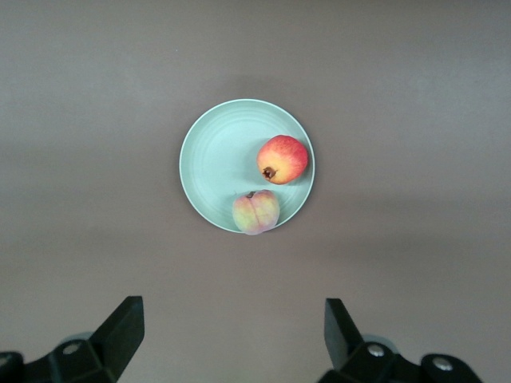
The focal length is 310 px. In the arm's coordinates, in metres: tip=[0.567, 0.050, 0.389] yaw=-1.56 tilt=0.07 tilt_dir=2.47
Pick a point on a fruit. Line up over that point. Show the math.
Fruit: pixel (256, 211)
Spot straight below the gripper: (258, 194)
Offset right in the image ≈ -0.001 m
Offset up in the image ≈ -0.023 m
Image right, in the arm's axes = (cos(yaw), sin(yaw)) = (cos(-1.56), sin(-1.56)) = (0.011, -1.000)
Image up, in the arm's axes = (-sin(yaw), cos(yaw)) = (1.000, 0.011)
Move = offset right × image right + offset up × image up = -0.001 × (0.011, -1.000) + (-0.023) × (1.000, 0.011) = (-0.023, 0.001) m
New position = tip + move = (0.567, 0.050) + (-0.023, 0.001) = (0.544, 0.051) m
Distance to move = √((-0.023)² + 0.001²) = 0.023 m
Lined up before the move (within 0.02 m)? 0.023 ≥ 0.02, so no
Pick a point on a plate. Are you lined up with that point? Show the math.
Plate: pixel (219, 171)
Spot straight below the gripper: (258, 194)
Offset right in the image ≈ -0.069 m
Offset up in the image ≈ 0.032 m
Image right, in the arm's axes = (cos(yaw), sin(yaw)) = (cos(-1.56), sin(-1.56)) = (0.011, -1.000)
Image up, in the arm's axes = (-sin(yaw), cos(yaw)) = (1.000, 0.011)
Move = offset right × image right + offset up × image up = -0.069 × (0.011, -1.000) + 0.032 × (1.000, 0.011) = (0.031, 0.069) m
New position = tip + move = (0.567, 0.050) + (0.031, 0.069) = (0.598, 0.119) m
Distance to move = √(0.031² + 0.069²) = 0.076 m
Lined up (within 0.02 m)? 0.076 ≥ 0.02, so no
